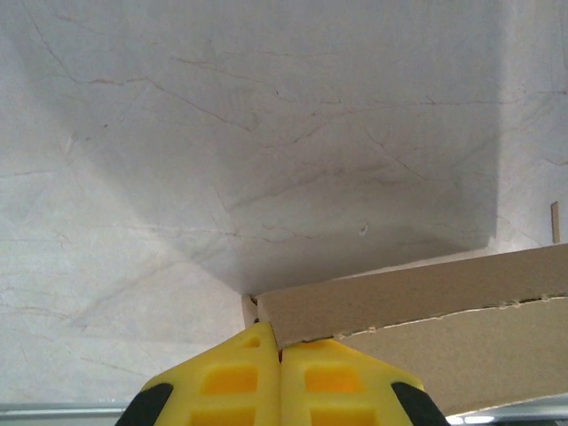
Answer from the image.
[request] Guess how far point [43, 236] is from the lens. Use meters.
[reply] 0.200 meters
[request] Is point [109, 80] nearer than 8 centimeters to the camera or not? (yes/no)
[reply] no
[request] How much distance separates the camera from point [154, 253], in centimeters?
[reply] 21.9 centimeters
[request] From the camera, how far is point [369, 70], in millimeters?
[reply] 198 millimeters
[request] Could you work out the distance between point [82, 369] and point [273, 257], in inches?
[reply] 6.2 inches
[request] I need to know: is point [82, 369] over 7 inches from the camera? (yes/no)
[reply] yes
